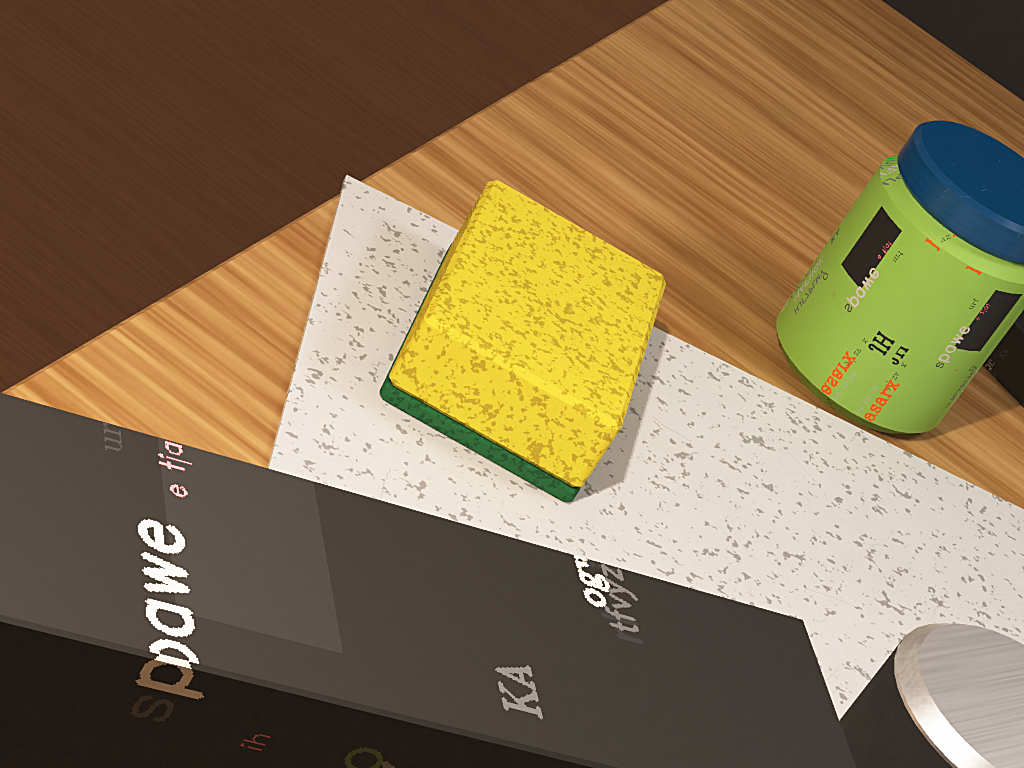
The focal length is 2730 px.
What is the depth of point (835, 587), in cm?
90.6
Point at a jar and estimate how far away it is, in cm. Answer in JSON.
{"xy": [913, 282], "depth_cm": 97.0}
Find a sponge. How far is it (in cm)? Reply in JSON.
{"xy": [528, 342], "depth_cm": 86.0}
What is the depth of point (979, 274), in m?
0.963
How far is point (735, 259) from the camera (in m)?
1.062
